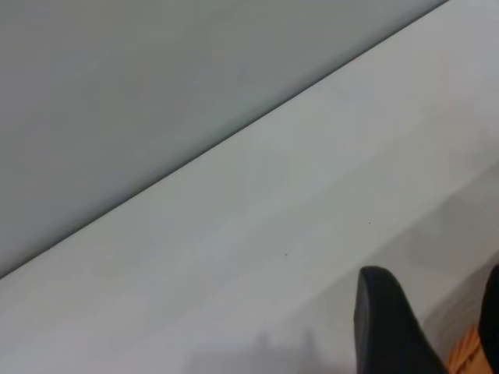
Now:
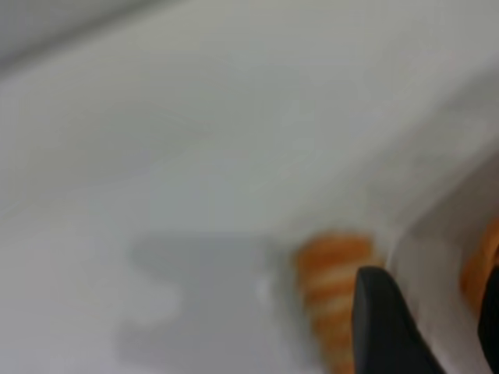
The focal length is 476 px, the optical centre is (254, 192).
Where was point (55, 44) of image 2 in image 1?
[71, 224]
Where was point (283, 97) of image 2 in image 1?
[270, 247]
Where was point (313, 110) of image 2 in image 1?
[299, 256]
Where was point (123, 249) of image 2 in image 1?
out of view
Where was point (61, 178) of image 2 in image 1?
[77, 347]
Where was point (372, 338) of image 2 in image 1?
on the gripper
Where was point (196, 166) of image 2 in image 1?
[196, 321]
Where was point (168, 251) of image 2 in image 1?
out of view
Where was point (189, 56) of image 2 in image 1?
[186, 220]
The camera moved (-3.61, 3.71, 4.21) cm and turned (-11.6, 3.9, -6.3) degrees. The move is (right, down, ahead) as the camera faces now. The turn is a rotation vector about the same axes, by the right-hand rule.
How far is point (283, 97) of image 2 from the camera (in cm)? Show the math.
Match in image 1: (270, 247)
Lens distortion: small
Corrected for the turn = (270, 247) rotated by (11.6, -3.9, 6.3) degrees = (237, 150)
Disparity in y = 150 - 97 = 53 px
Pixels from centre = 150 - 192 = -42 px
Depth = (focal length * move down - pixels from centre * move ahead) / disparity = (476 * 3.71 - (-42) * 4.21) / 53 = (1765.96 - (-176.82)) / 53 = 1942.78 / 53 = 36.7 cm
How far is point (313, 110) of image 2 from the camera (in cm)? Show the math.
Match in image 1: (299, 256)
Lens distortion: small
Corrected for the turn = (299, 256) rotated by (11.6, -3.9, 6.3) degrees = (264, 162)
Disparity in y = 162 - 110 = 52 px
Pixels from centre = 162 - 192 = -30 px
Depth = (focal length * move down - pixels from centre * move ahead) / disparity = (476 * 3.71 - (-30) * 4.21) / 52 = (1765.96 - (-126.3)) / 52 = 1892.26 / 52 = 36.4 cm
